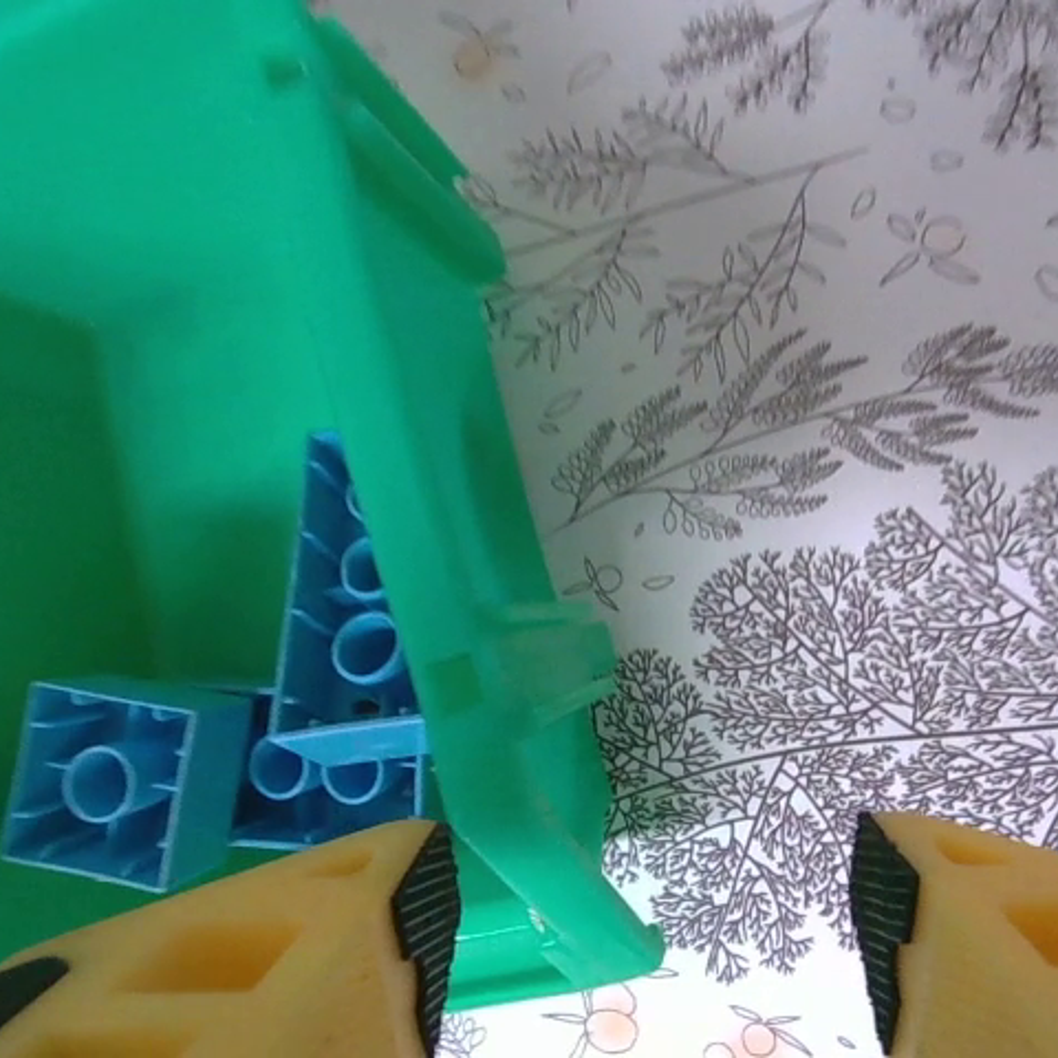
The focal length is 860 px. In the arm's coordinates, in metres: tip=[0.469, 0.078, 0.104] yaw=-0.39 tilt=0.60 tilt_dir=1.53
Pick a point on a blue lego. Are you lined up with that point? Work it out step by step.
Blue lego: pixel (131, 761)
Spot straight below the gripper: (747, 751)
Offset right in the image: about -0.109 m
Offset up in the image: about 0.003 m
Image right, in the arm's axes = (cos(yaw), sin(yaw)) = (cos(-0.39), sin(-0.39)) = (0.925, -0.380)
Image up, in the arm's axes = (-sin(yaw), cos(yaw)) = (0.380, 0.925)
Move = offset right * image right + offset up * image up = -0.109 * (0.925, -0.380) + 0.003 * (0.380, 0.925) = (-0.100, 0.044) m
Goal = tip + move = (0.469, 0.078) + (-0.100, 0.044) = (0.369, 0.122) m
Distance to move = sqrt((-0.100)^2 + 0.044^2) = 0.109 m
Lined up (within 0.02 m)? 0.109 >= 0.02, so no
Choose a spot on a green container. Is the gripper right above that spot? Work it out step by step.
Green container: pixel (208, 243)
Spot straight below the gripper: (747, 751)
Offset right in the image: about -0.118 m
Offset up in the image: about 0.116 m
Image right, in the arm's axes = (cos(yaw), sin(yaw)) = (cos(-0.39), sin(-0.39)) = (0.925, -0.380)
Image up, in the arm's axes = (-sin(yaw), cos(yaw)) = (0.380, 0.925)
Move = offset right * image right + offset up * image up = -0.118 * (0.925, -0.380) + 0.116 * (0.380, 0.925) = (-0.065, 0.152) m
Goal = tip + move = (0.469, 0.078) + (-0.065, 0.152) = (0.404, 0.230) m
Distance to move = sqrt((-0.065)^2 + 0.152^2) = 0.165 m
Lined up (within 0.02 m)? 0.165 >= 0.02, so no
